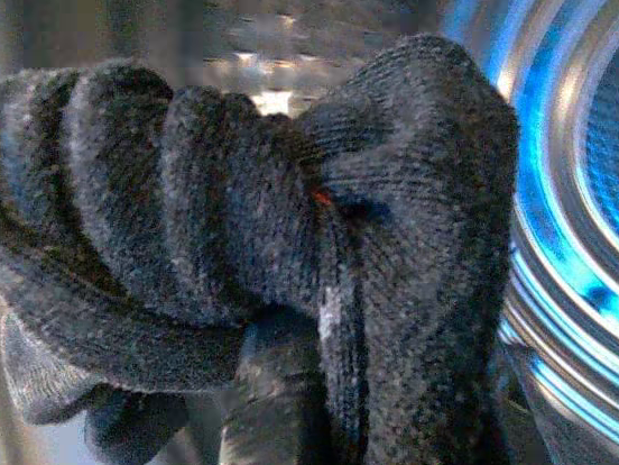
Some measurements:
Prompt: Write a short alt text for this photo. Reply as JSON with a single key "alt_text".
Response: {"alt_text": "Close-up of a bunched dark grey knit fabric in front of shiny, ringed metal with blue reflections."}

Prompt: Estimate the true distance between the bunched knit cloth near x=256, y=252 and the dark knit garment near x=289, y=252. Give it in cm.
Response: 0.5

Prompt: Next: the surface at x=603, y=69 or the bunched knit cloth near x=256, y=252, which is closer to the camera?
Response: bunched knit cloth near x=256, y=252

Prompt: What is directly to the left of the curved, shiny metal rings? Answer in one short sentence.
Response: A bunched-up piece of dark grey knit fabric is to the left of the metal rings.

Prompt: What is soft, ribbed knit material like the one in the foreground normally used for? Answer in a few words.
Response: Making warm clothing

Prompt: Could you estimate how far the dark knit garment near x=289, y=252 is from the camera? Give it in cm.
Response: 6.0

Prompt: Estimate the camera's range to the surface at x=61, y=270. Give it in cm.
Response: 6.6

